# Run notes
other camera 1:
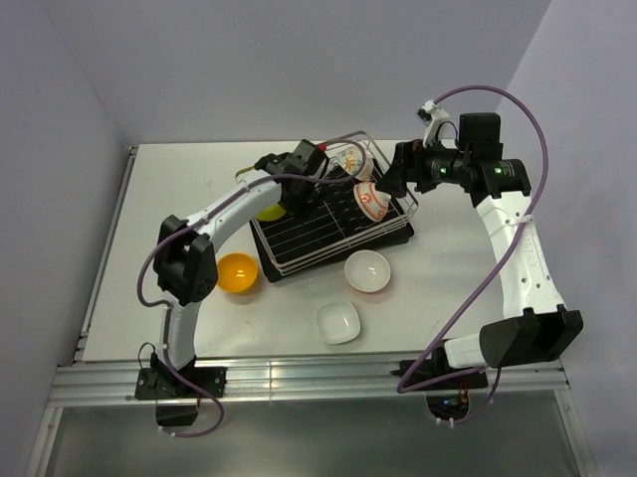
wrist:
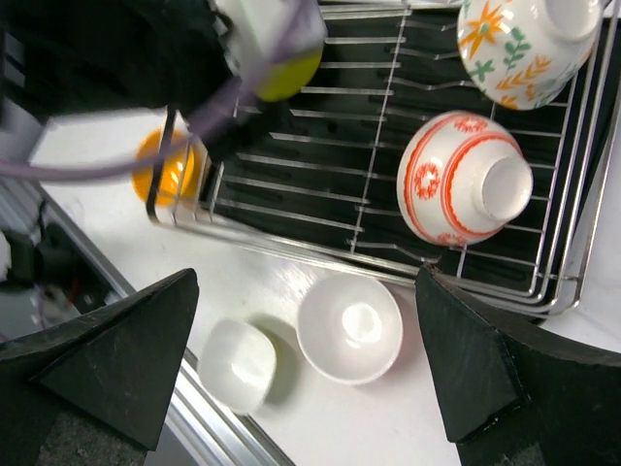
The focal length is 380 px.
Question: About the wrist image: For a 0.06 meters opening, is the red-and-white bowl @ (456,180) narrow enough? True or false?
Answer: False

